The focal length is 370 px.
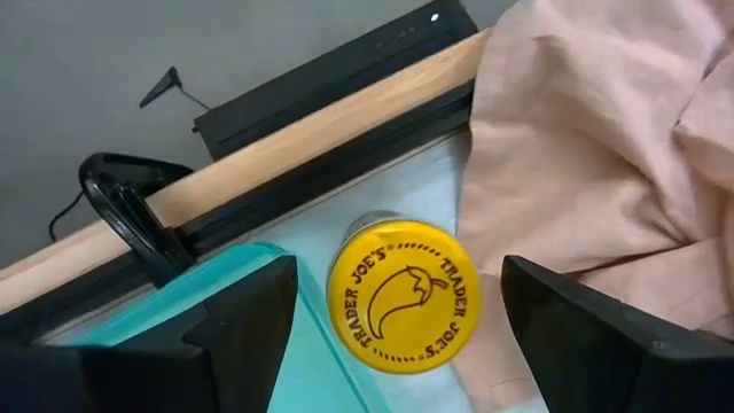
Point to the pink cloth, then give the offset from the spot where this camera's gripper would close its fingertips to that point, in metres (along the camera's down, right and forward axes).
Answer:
[596, 149], offset (-0.051, 0.112, 0.089)

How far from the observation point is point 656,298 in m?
0.188

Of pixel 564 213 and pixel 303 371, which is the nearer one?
pixel 564 213

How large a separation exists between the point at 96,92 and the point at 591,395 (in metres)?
0.387

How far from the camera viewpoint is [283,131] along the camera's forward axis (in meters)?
0.210

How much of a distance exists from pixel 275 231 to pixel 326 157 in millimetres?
54

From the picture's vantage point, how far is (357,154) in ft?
0.690

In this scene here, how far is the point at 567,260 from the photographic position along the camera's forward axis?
189mm

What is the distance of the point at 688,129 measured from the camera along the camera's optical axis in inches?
7.75

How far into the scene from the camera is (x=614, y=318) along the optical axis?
0.067 meters

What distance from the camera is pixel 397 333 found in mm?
110

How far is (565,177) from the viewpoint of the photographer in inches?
8.16

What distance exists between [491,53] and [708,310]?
17.1cm

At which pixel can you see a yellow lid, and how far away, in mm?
(404, 299), 109 mm

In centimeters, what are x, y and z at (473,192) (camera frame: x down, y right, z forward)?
(-1.0, 6.0, 21.6)

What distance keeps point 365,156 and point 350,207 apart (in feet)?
0.103

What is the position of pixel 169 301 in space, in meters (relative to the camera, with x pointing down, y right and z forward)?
(0.054, -0.118, 0.216)

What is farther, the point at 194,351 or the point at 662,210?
the point at 662,210
